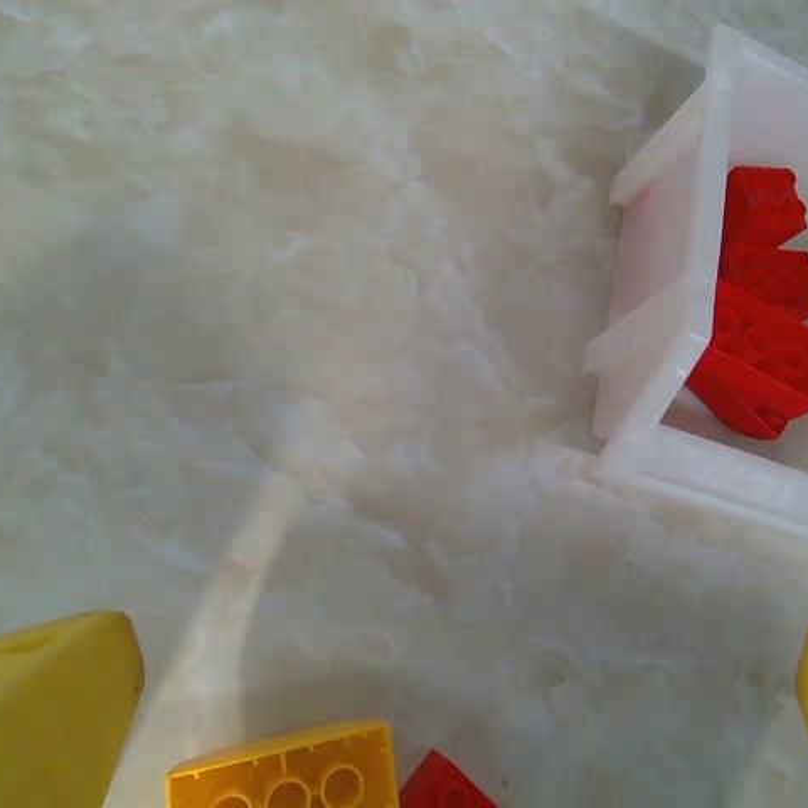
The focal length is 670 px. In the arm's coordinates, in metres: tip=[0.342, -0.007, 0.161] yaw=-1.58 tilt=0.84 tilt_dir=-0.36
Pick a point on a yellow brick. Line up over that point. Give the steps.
Yellow brick: pixel (280, 771)
Going straight down, the gripper lands at: (309, 637)
Gap right in the picture: about -0.009 m
Gap up in the picture: about -0.038 m
Picture right, in the arm's axes = (cos(yaw), sin(yaw)) = (cos(-1.58), sin(-1.58)) = (-0.009, -1.000)
Picture up, in the arm's axes = (-sin(yaw), cos(yaw)) = (1.000, -0.009)
Move = gap right * picture right + gap up * picture up = -0.009 * (-0.009, -1.000) + (-0.038) * (1.000, -0.009) = (-0.038, 0.009) m
Target = tip + move = (0.342, -0.007) + (-0.038, 0.009) = (0.304, 0.002) m
Length of the move = sqrt((-0.038)^2 + 0.009^2) = 0.039 m
Lined up before moving (within 0.02 m)? 0.039 >= 0.02, so no
